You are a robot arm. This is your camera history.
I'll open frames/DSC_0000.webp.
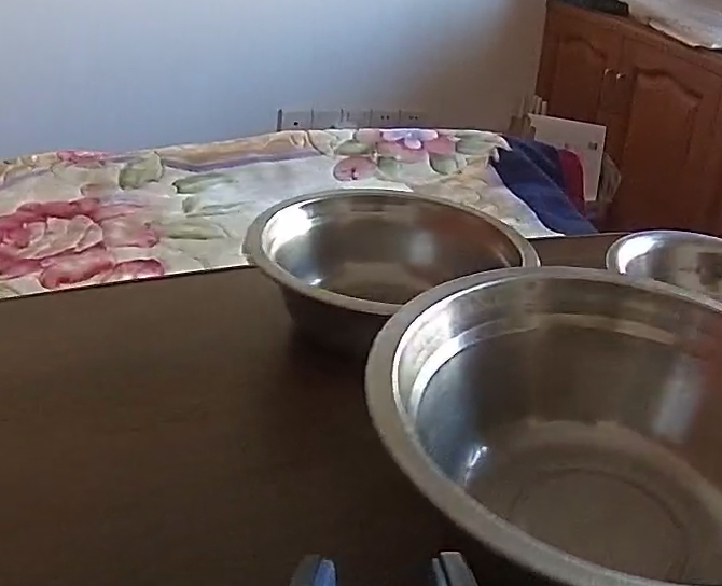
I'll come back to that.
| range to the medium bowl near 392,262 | 40 centimeters |
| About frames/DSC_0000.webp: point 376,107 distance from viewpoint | 218 centimeters |
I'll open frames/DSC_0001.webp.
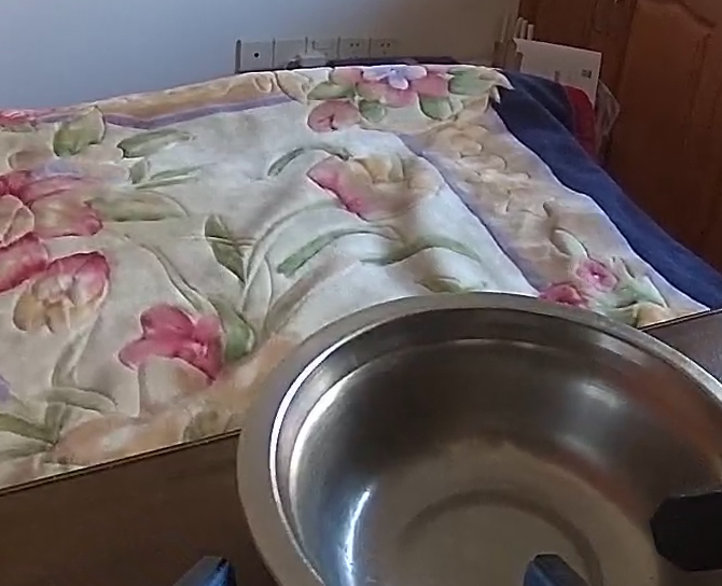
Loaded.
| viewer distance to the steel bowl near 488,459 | 20 centimeters |
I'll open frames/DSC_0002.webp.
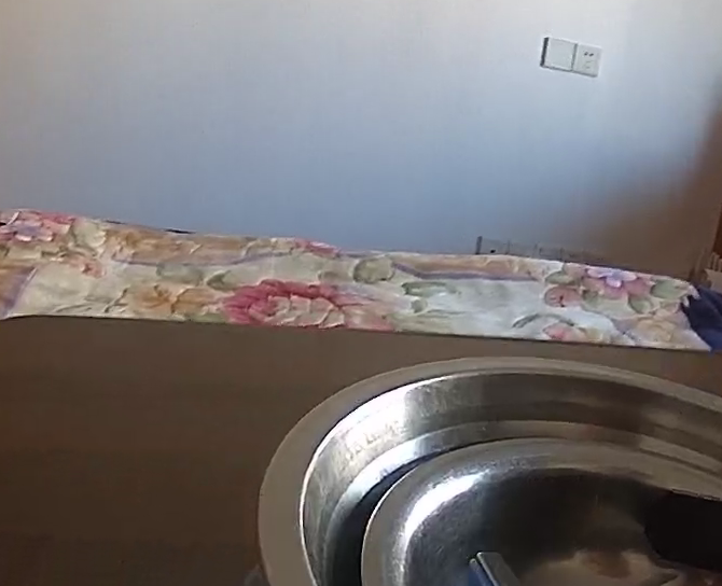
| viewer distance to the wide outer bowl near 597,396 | 21 centimeters |
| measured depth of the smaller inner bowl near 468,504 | 19 centimeters |
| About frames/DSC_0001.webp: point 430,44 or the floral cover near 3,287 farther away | point 430,44 |
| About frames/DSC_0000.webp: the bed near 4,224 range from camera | 106 centimeters |
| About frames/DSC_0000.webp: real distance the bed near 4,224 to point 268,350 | 86 centimeters |
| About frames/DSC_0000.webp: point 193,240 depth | 106 centimeters |
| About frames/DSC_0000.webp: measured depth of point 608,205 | 199 centimeters |
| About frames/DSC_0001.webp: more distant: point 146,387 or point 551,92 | point 551,92 |
